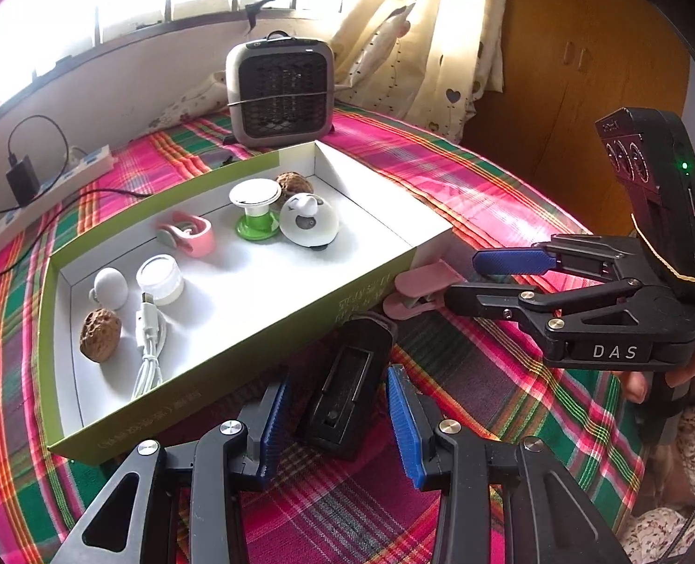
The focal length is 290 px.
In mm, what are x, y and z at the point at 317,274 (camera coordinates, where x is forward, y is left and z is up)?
(171, 18, 5)

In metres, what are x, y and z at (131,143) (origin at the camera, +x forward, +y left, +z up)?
(0.347, 0.368, 0.249)

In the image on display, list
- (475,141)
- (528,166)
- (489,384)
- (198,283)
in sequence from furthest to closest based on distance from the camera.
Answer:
(475,141) > (528,166) > (198,283) > (489,384)

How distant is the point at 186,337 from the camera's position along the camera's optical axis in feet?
0.438

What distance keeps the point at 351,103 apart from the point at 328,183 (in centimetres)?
60.7

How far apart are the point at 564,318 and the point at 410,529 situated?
0.351 ft

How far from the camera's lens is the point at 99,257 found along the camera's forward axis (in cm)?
15.1

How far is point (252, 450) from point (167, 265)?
123mm

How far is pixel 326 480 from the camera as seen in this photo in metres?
0.098

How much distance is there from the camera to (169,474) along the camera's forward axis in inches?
2.21

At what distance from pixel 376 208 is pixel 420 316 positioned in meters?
0.091

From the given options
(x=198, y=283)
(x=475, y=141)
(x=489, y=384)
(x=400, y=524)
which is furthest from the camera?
(x=475, y=141)

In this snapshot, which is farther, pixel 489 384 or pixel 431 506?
pixel 489 384

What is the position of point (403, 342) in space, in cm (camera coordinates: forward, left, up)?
(14.8, -3.0, -3.2)

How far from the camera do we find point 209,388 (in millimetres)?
103

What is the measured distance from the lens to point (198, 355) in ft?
0.420

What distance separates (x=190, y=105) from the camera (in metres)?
0.376

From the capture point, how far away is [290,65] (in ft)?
0.763

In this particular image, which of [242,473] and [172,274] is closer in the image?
[242,473]

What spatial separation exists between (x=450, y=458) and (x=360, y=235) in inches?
6.22

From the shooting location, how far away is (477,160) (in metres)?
0.347

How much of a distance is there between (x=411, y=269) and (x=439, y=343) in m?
0.043

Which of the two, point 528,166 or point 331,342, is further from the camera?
point 528,166
